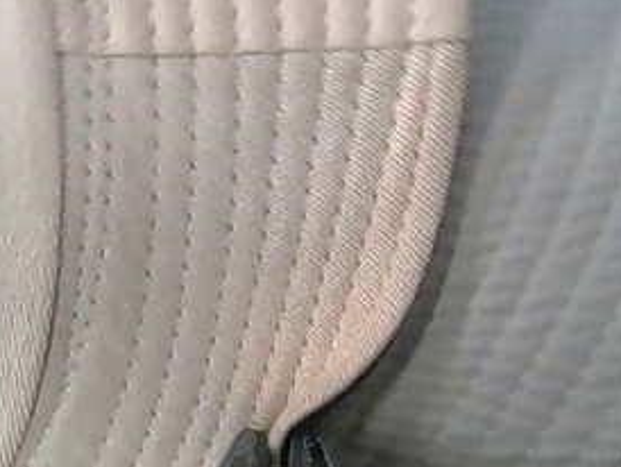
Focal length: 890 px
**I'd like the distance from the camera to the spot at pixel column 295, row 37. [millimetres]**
About 147 mm

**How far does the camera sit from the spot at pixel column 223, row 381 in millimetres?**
About 147 mm

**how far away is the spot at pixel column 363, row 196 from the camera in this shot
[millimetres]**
About 148 mm

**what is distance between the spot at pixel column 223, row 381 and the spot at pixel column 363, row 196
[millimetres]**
About 39 mm

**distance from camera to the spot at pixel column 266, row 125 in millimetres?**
About 147 mm

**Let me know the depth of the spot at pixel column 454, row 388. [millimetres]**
About 151 mm

